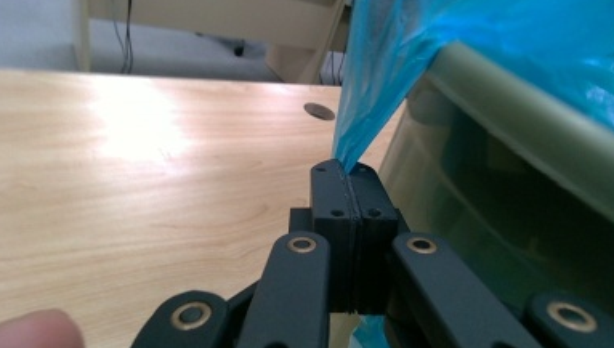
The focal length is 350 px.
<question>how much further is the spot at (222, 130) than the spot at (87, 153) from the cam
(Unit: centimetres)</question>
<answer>approximately 9.3 cm</answer>
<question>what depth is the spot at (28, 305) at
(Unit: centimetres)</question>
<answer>approximately 19.5 cm</answer>
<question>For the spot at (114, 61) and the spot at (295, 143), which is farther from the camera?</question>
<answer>the spot at (114, 61)</answer>
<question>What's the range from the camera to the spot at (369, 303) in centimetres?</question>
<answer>approximately 8.5 cm</answer>
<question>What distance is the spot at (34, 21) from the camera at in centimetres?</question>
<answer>approximately 190.2 cm</answer>
